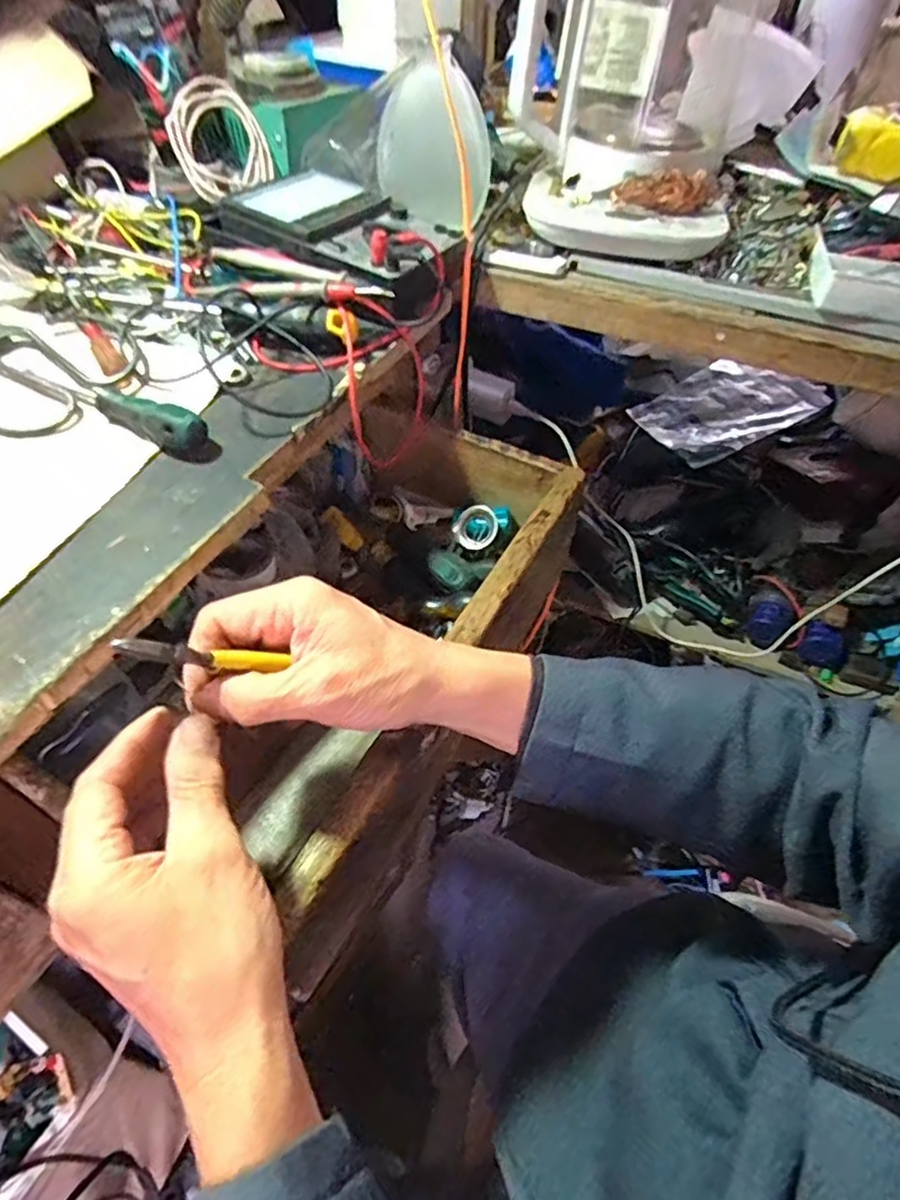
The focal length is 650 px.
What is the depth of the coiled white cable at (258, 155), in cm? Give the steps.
Opposite edges: (194, 77), (241, 192)
Real size ≈ 11.1 cm
Size in the image = √((241 - 194)² + (192 - 77)²) = 124 px
Distance from the camera = focal length · real size / size in the image = 650 · 11.1 / 124 = 58.2 cm
